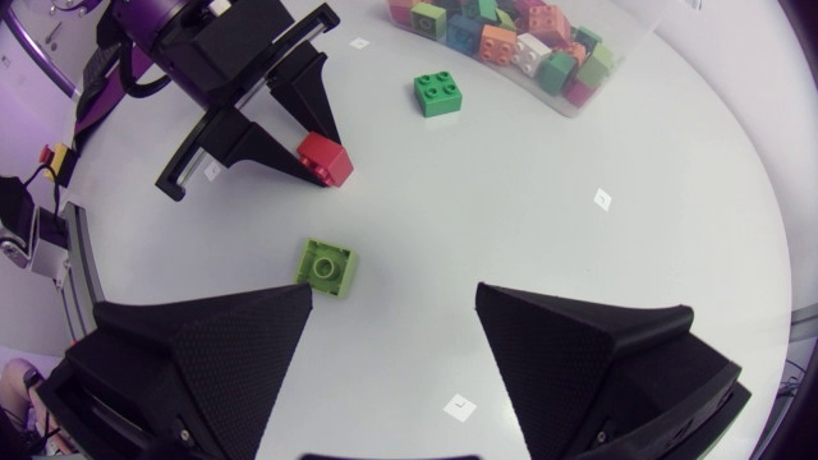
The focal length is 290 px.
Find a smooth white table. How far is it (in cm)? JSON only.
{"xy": [537, 257], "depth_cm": 18.9}
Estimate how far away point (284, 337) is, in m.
0.09
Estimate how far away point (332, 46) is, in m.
0.27
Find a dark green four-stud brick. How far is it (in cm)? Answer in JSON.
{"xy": [437, 92], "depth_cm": 21.2}
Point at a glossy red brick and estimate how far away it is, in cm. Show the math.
Pixel: (326, 159)
Edges: (313, 172), (338, 144)
Size in pixels = √((338 − 313)² + (172 − 144)²) = 38 px
Physical size ≈ 2.5 cm
Distance = focal length × physical size ÷ size in pixels = 290 × 2.5 ÷ 38 = 19.1 cm
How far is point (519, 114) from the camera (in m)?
0.23
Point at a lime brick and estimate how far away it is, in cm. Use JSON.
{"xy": [329, 267], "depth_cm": 18.7}
